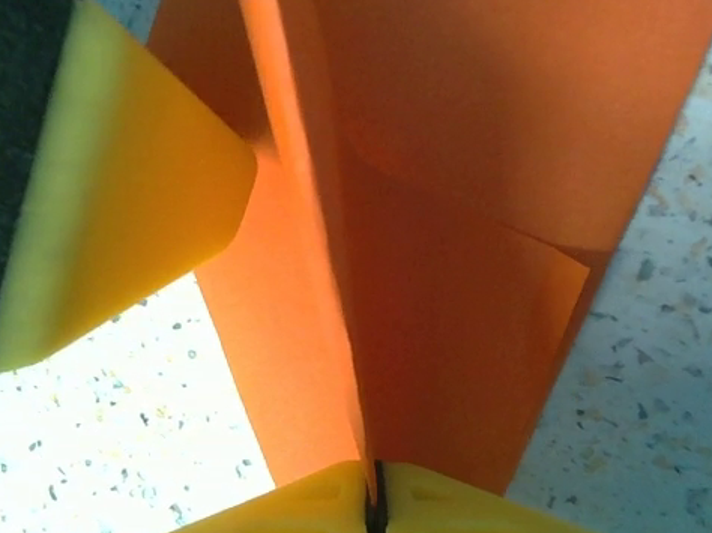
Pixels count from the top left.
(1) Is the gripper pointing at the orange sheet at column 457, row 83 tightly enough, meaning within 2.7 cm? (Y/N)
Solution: N
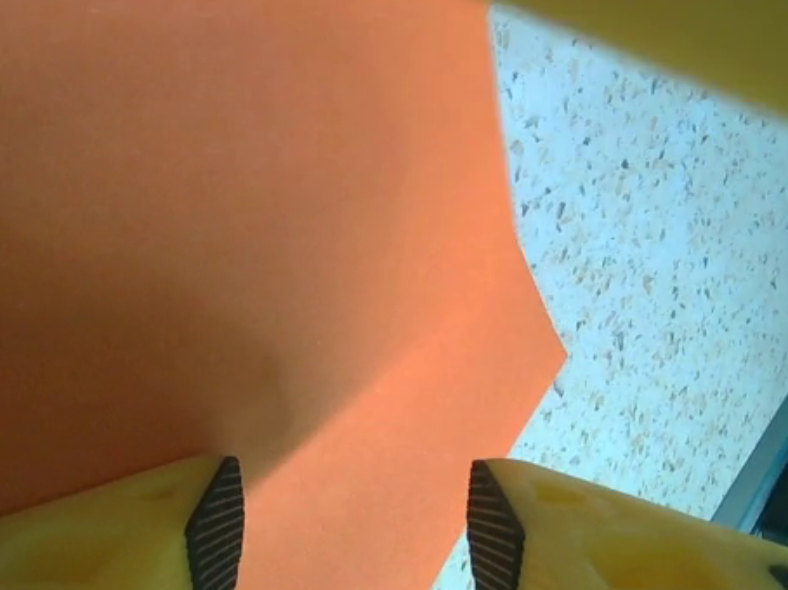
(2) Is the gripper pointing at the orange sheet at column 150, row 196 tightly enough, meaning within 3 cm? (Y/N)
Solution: N
